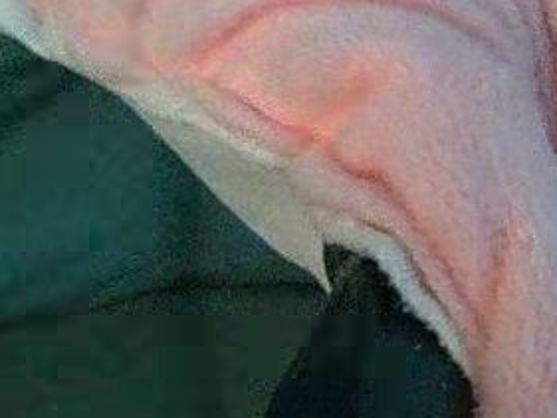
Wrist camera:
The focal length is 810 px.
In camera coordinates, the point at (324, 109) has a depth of 77 millimeters.
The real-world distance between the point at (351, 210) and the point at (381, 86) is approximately 12 millimeters.
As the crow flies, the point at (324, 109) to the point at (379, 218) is 15 millimeters.
